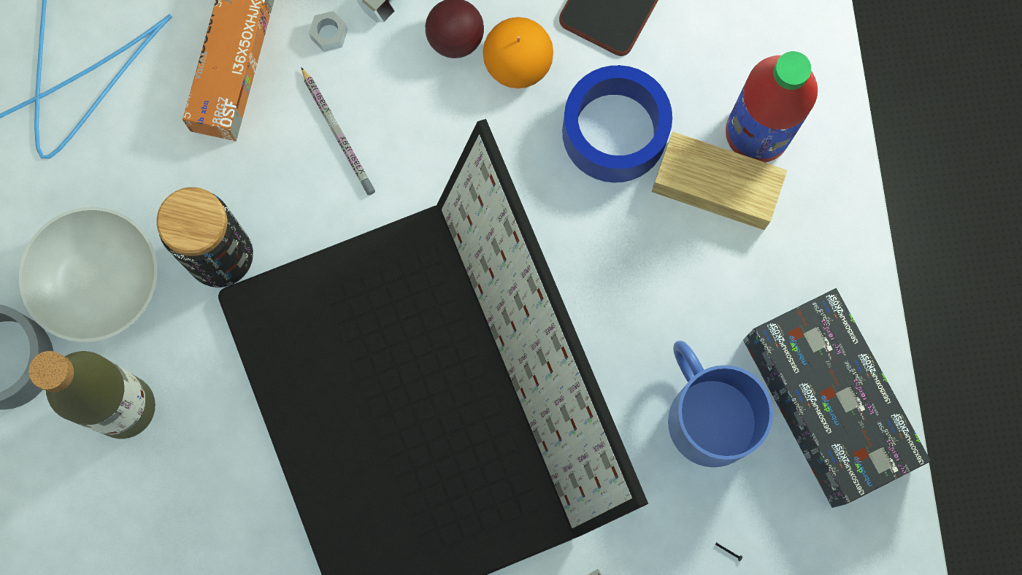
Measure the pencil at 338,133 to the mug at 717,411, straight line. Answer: 45 centimeters
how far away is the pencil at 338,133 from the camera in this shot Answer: 142 centimeters
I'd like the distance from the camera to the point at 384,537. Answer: 134 centimeters
